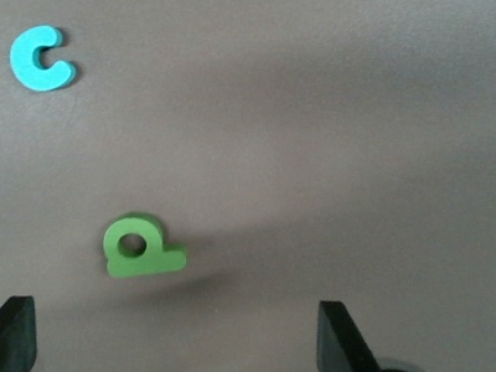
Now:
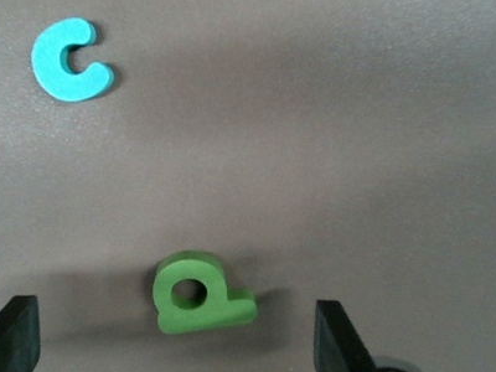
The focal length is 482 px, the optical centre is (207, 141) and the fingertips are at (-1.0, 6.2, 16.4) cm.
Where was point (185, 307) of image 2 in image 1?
[129, 256]
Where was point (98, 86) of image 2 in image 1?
[62, 79]
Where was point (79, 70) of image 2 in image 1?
[48, 66]
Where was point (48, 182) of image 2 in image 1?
[23, 156]
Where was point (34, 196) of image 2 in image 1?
[11, 166]
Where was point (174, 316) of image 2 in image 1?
[120, 263]
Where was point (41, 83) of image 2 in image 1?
[17, 76]
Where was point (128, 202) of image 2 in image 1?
[86, 172]
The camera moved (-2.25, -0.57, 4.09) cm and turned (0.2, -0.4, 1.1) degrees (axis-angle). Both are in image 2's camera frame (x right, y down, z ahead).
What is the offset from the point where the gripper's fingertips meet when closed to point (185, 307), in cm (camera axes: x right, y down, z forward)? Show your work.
Match in image 1: (129, 256)
Lens distortion: small
With the camera's turn undone = (129, 256) rotated by (-0.2, 0.4, -1.1) degrees = (135, 259)
Disparity in x = 135 − 185 = -50 px
Pixels from centre = 135 − 207 = -72 px
Depth = (focal length × move right − pixels from centre × move ahead) ÷ disparity = (482 × (-2.25) − (-72) × 4.09) ÷ (-50) = (-1084.5 − (-294.48)) ÷ (-50) = -790.02 ÷ (-50) = 15.8 cm
Right of the camera = (x − centre x) × depth ÷ focal length = (185 − 207) × 15.8 ÷ 482 = -0.7 cm
Down from the camera = (y − centre y) × depth ÷ focal length = (307 − 141) × 15.8 ÷ 482 = 5.4 cm
Offset = (right, down, depth) − fingertips = (-0.7, 5.4, 15.8) − (-1.0, 6.2, 16.4) = (0.3, -0.8, -0.6) cm
Would the fingertips close on that exact spot? yes
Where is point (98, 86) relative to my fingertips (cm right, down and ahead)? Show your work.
Match in image 1: (62, 79)
Lens distortion: small
With the camera's turn undone = (62, 79) rotated by (-0.2, 0.4, -1.1) degrees = (65, 84)
Disparity in x = 65 − 98 = -33 px
Pixels from centre = 65 − 207 = -142 px
Depth = (focal length × move right − pixels from centre × move ahead) ÷ disparity = (482 × (-2.25) − (-142) × 4.09) ÷ (-33) = (-1084.5 − (-580.78)) ÷ (-33) = -503.72 ÷ (-33) = 15.3 cm
Right of the camera = (x − centre x) × depth ÷ focal length = (98 − 207) × 15.3 ÷ 482 = -3.5 cm
Down from the camera = (y − centre y) × depth ÷ focal length = (86 − 141) × 15.3 ÷ 482 = -1.7 cm
Offset = (right, down, depth) − fingertips = (-3.5, -1.7, 15.3) − (-1.0, 6.2, 16.4) = (-2.5, -7.9, -1.1) cm
Would the fingertips close on that exact spot? no
